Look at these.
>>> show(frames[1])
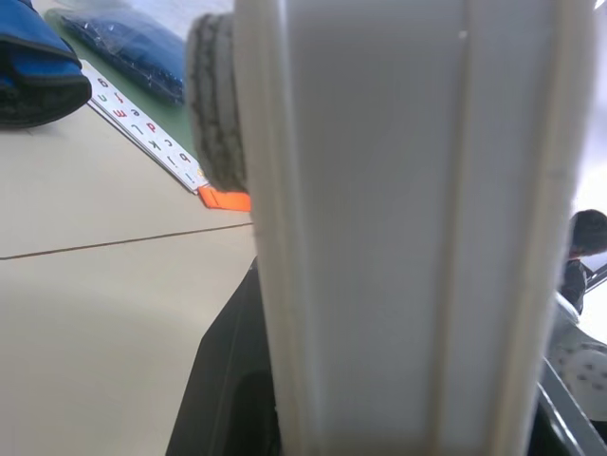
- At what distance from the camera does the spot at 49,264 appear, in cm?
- Estimated at 23.9 centimeters.
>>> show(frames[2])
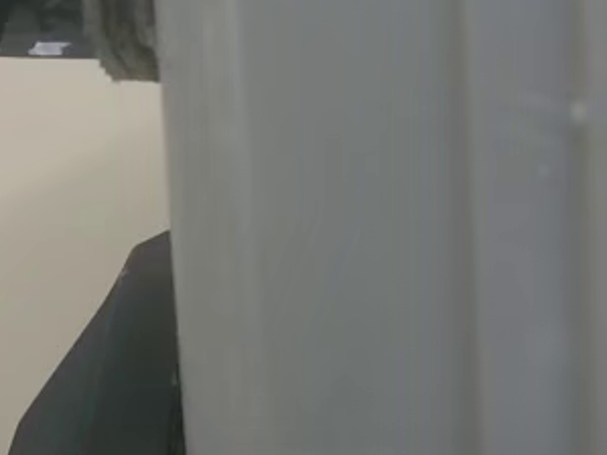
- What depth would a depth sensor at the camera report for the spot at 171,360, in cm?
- Its depth is about 6.8 centimeters.
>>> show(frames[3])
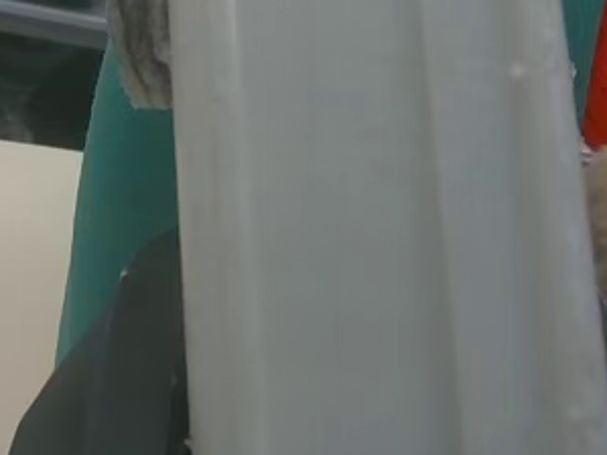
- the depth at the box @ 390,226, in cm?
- Somewhere near 6.1 centimeters.
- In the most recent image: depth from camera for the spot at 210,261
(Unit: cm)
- Close to 6.0 centimeters.
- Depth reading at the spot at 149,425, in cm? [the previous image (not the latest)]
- 6.4 centimeters or so.
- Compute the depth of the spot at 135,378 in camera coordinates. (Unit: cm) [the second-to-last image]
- 6.6 centimeters or so.
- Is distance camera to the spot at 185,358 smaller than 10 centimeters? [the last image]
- Yes
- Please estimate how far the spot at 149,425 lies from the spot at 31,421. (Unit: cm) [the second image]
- Just about 1.0 centimeters.
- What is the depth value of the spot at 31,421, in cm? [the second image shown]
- Its depth is about 6.4 centimeters.
